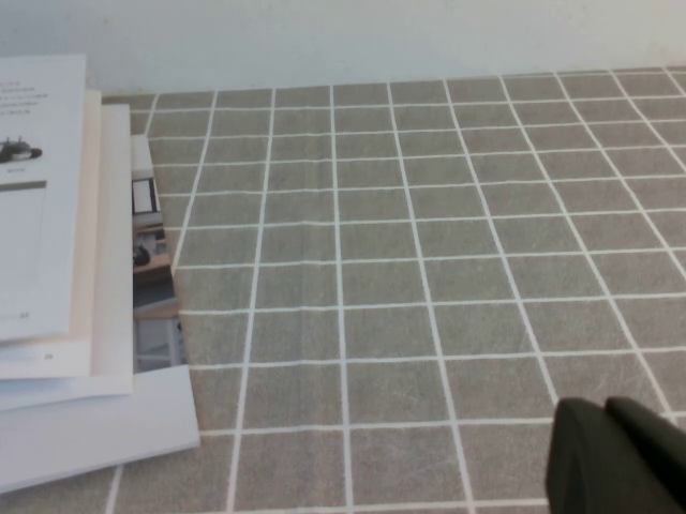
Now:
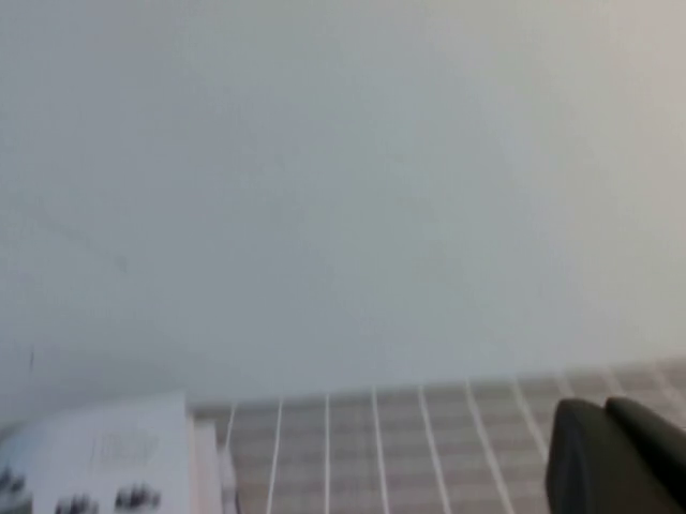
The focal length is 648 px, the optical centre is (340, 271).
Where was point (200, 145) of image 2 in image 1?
out of view
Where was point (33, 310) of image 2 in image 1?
out of view
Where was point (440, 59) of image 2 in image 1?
out of view
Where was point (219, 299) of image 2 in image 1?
out of view
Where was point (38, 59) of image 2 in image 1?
out of view
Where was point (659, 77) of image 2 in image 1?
out of view
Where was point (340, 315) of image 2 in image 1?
out of view
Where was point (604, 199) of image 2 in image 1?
out of view
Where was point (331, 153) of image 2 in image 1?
out of view
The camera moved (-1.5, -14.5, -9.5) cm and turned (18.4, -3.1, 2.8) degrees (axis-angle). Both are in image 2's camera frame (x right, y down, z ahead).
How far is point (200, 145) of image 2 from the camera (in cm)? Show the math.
Match in image 1: out of view, so can't triangulate
Depth ≈ 55.1 cm
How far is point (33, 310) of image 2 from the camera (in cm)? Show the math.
Match in image 1: out of view, so can't triangulate
Depth ≈ 60.7 cm
